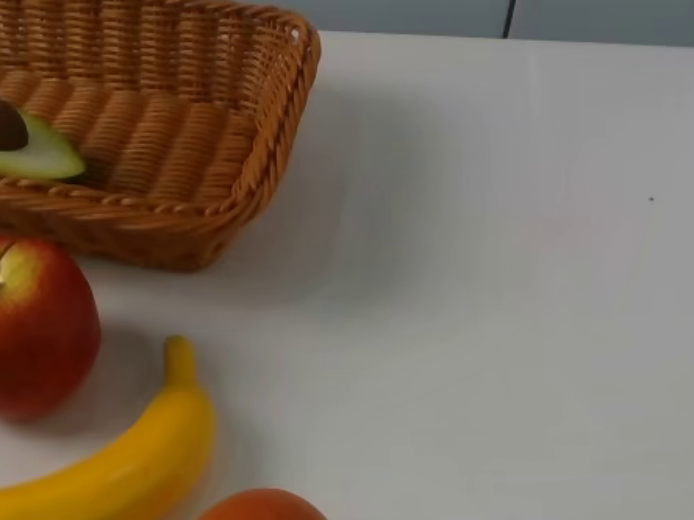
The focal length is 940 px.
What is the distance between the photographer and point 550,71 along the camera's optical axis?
2.130 feet

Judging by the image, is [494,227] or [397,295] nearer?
[397,295]

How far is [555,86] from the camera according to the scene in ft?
2.089

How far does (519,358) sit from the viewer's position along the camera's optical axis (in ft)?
1.551

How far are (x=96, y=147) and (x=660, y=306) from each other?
0.322 m

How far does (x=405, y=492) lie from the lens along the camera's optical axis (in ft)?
1.358

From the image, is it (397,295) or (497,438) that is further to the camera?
(397,295)

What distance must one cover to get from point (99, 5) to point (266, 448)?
29.4 centimetres

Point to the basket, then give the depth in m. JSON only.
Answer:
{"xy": [214, 103], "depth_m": 0.578}

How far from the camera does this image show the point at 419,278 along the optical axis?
0.506 meters

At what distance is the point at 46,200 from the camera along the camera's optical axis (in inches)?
17.05

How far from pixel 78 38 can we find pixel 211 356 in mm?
234

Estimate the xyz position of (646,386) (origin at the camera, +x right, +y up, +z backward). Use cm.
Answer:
(14.4, -6.2, -46.6)

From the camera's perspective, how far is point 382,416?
0.441 meters

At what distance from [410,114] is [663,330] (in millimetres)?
209

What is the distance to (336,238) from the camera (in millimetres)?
523

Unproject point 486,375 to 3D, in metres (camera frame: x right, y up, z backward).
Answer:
(0.068, -0.057, -0.463)

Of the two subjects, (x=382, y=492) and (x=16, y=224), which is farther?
(x=16, y=224)
